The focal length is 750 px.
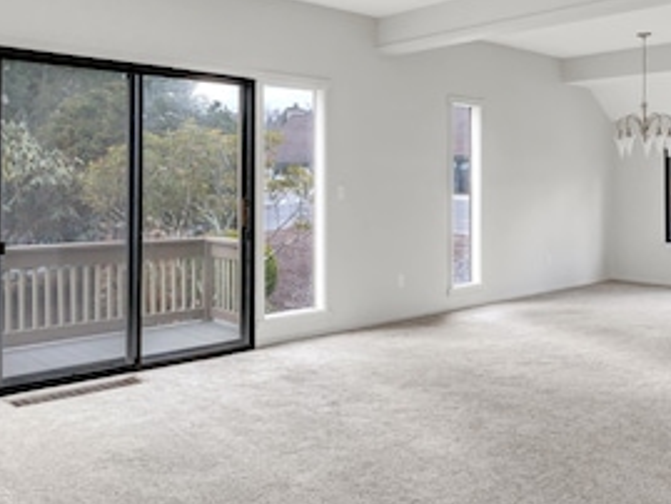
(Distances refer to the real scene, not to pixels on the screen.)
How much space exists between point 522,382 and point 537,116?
14.2 feet

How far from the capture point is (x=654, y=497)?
10.1 feet

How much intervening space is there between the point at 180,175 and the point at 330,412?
210 centimetres

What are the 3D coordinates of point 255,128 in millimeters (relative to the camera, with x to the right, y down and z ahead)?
(-605, -956, 5676)

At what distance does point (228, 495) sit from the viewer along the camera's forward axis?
3.17 meters

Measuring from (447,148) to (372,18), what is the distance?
4.95ft

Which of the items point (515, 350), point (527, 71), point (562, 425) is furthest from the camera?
point (527, 71)

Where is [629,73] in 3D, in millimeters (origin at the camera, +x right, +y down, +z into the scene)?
(3169, -1930, 7853)

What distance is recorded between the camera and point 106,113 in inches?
193

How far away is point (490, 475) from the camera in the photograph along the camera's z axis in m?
3.34

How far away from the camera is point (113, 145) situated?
4.97 meters

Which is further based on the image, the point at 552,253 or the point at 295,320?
the point at 552,253

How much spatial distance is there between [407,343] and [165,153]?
235cm

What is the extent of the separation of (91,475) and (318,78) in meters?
3.66

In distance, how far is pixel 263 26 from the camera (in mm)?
5638

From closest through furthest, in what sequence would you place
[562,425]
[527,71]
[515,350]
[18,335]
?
[562,425]
[18,335]
[515,350]
[527,71]

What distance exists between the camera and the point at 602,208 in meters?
9.44

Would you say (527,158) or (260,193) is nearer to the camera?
(260,193)

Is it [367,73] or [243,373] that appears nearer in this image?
[243,373]

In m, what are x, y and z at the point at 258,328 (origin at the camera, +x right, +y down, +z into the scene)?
(-0.59, 0.56, 5.84)

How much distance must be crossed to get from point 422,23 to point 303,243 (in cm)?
207

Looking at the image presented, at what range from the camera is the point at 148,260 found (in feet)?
17.4

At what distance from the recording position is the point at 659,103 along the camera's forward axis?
8723mm
